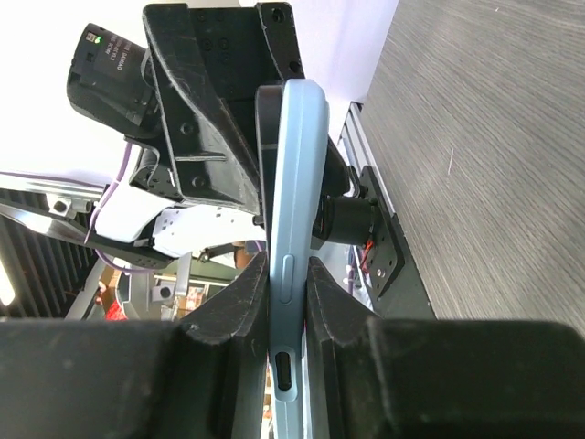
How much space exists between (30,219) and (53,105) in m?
0.24

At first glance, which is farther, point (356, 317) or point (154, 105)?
point (154, 105)

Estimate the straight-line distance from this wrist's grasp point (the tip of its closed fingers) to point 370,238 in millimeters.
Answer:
319

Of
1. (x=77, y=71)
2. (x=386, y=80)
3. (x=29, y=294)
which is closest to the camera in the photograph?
(x=77, y=71)

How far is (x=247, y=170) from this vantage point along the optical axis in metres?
0.15

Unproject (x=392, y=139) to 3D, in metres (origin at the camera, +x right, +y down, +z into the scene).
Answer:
(0.129, -0.104, 0.465)

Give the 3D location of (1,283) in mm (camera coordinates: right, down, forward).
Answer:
(-2473, 548, 2994)

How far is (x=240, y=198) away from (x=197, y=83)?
5.9 cm

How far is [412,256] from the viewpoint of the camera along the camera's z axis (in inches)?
14.51

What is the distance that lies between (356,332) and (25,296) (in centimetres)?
418.4

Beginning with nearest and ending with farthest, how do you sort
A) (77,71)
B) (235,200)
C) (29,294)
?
(235,200) → (77,71) → (29,294)

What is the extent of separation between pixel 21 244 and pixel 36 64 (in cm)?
330.8

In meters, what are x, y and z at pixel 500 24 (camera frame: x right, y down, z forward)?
(0.163, -0.153, 0.279)

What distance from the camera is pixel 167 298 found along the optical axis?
0.85 metres

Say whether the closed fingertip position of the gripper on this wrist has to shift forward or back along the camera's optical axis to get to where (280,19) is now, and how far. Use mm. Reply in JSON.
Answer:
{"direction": "forward", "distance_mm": 50}

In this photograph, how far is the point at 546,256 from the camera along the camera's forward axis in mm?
208

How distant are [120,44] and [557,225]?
0.30 metres

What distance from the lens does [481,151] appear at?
281 mm

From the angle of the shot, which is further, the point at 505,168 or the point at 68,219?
the point at 68,219

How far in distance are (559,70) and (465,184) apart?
102 mm

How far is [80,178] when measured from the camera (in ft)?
2.54

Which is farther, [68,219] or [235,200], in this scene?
[68,219]

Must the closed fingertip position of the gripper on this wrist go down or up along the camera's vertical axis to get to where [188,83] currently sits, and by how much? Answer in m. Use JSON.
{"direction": "up", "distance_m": 0.082}

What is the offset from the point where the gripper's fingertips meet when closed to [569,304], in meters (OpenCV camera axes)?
(0.150, 0.028, 0.040)

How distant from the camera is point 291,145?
99 mm

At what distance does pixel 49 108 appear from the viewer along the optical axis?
66.4 centimetres

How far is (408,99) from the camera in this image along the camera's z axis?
0.43 metres
